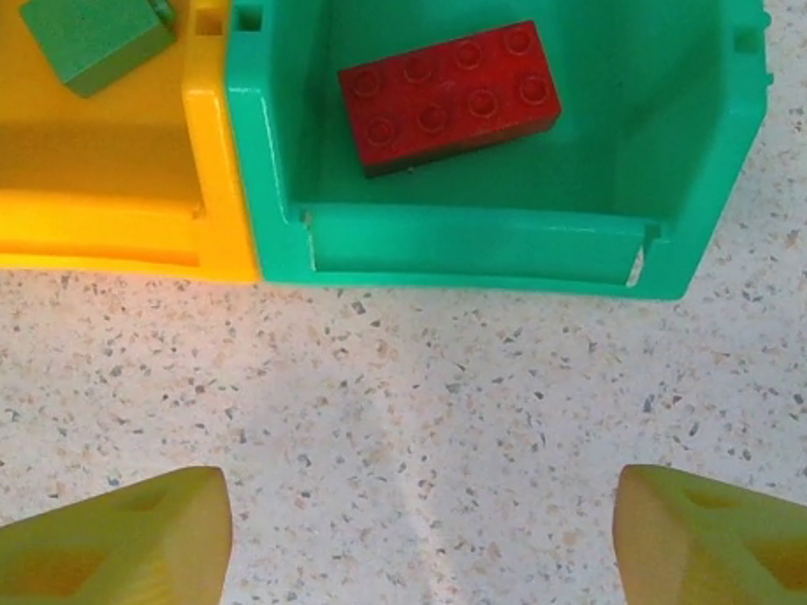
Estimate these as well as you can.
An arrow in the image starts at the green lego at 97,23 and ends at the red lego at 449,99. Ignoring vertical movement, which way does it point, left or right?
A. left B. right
B.

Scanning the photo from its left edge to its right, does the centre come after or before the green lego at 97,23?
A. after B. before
A.

